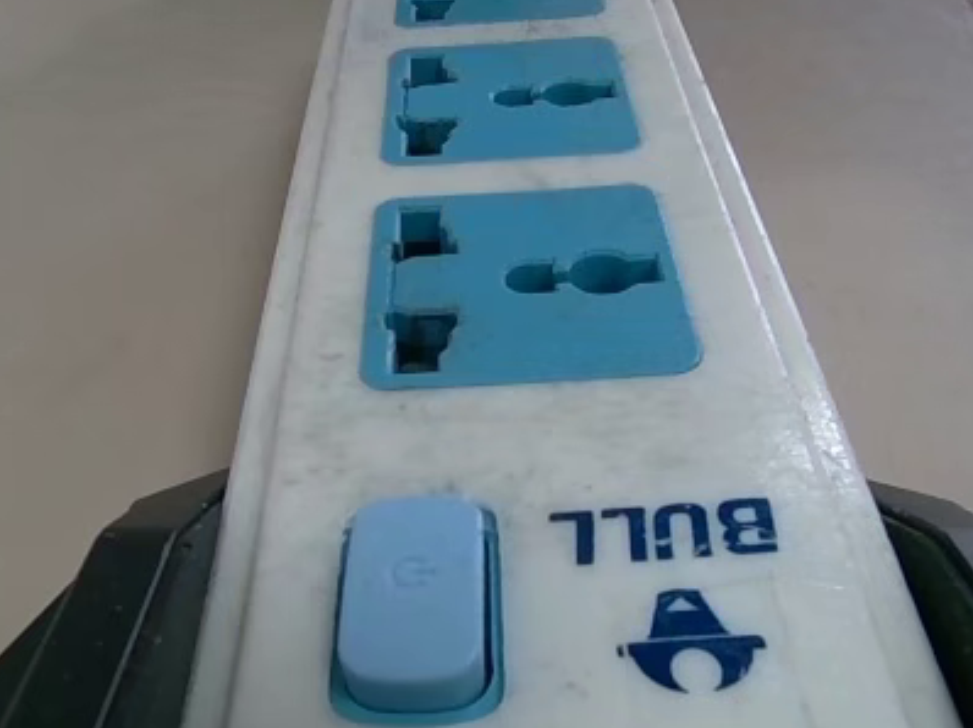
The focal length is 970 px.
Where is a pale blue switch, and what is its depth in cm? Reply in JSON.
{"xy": [414, 607], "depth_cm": 7.0}
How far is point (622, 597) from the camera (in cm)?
7.3
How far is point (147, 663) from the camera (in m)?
0.066
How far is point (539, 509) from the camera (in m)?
0.080
